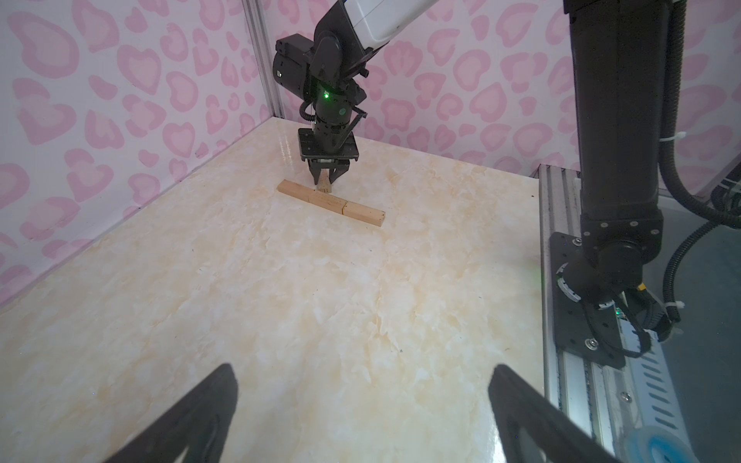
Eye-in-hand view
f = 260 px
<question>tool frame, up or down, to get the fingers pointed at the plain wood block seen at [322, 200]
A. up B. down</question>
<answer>B.</answer>
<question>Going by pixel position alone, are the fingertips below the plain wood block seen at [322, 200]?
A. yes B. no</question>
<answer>A.</answer>
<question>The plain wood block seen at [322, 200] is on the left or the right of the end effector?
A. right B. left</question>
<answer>B.</answer>
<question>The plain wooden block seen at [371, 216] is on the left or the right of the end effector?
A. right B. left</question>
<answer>A.</answer>
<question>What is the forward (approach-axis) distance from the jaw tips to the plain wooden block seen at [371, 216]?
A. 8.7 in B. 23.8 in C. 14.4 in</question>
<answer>C.</answer>
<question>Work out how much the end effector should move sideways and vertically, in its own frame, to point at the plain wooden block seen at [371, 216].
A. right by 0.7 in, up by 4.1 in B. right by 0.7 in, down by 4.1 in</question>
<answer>B.</answer>
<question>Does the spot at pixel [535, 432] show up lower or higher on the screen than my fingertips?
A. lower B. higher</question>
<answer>A.</answer>
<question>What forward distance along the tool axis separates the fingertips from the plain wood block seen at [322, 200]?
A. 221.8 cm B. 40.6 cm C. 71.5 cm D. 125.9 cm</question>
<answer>B.</answer>
